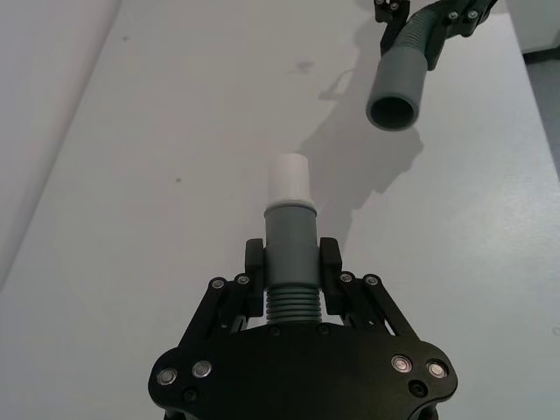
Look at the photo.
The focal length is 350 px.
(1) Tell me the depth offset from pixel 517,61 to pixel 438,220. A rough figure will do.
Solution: -10 cm
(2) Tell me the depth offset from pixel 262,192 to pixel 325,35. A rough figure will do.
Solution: 13 cm
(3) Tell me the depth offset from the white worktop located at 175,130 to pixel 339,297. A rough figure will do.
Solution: -25 cm
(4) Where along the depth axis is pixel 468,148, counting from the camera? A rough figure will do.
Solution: 33 cm
